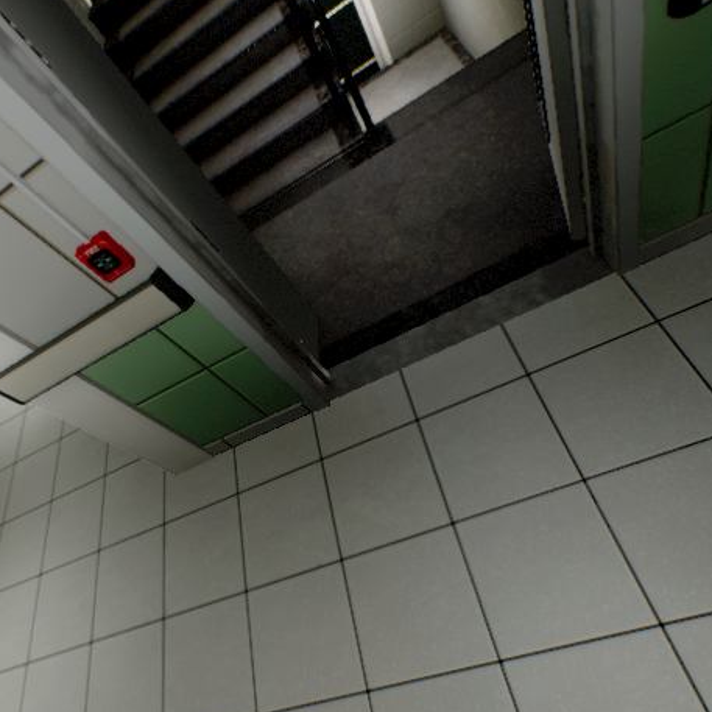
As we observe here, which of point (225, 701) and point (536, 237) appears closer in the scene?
point (225, 701)

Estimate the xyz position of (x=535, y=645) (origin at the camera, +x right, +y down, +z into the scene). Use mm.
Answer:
(596, 980, 1665)

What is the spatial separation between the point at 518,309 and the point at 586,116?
31.9 inches

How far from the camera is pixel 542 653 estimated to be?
165 cm

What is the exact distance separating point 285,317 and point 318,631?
145 cm

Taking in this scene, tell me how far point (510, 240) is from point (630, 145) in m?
0.85

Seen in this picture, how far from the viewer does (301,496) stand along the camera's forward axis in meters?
2.33

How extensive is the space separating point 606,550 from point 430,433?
785mm

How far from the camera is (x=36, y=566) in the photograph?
2826 mm

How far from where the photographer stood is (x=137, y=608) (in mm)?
2361

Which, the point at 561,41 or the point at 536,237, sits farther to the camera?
the point at 536,237

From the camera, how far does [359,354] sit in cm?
265

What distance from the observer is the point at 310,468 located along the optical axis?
7.86 feet

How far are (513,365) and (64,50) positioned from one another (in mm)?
1991

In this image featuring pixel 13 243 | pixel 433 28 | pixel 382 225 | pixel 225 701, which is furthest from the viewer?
pixel 433 28

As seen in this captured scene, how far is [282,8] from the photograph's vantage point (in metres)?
3.63

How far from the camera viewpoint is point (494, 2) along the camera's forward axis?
5110 mm

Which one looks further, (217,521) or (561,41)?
(217,521)

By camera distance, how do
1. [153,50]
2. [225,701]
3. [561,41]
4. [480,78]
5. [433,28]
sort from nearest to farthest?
1. [561,41]
2. [225,701]
3. [480,78]
4. [153,50]
5. [433,28]

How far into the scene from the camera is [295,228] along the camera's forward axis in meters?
3.48

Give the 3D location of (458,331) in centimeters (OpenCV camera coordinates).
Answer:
(48, -10, 248)

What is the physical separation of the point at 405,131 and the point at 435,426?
2.16m

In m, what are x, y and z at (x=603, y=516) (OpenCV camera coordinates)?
(0.86, 0.57, 1.81)
